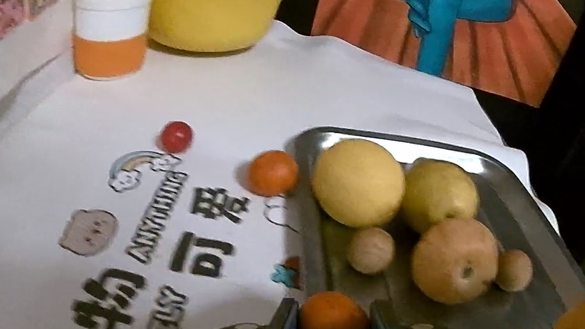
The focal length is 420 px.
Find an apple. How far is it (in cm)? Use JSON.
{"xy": [455, 261], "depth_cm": 21.3}
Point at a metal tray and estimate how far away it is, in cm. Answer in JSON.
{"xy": [513, 214], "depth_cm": 32.7}
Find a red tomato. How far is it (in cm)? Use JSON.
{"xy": [175, 135], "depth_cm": 27.7}
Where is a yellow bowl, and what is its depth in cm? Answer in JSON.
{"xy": [219, 13], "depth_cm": 38.7}
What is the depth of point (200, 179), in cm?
27.1
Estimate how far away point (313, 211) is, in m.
0.25
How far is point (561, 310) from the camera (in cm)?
24.7
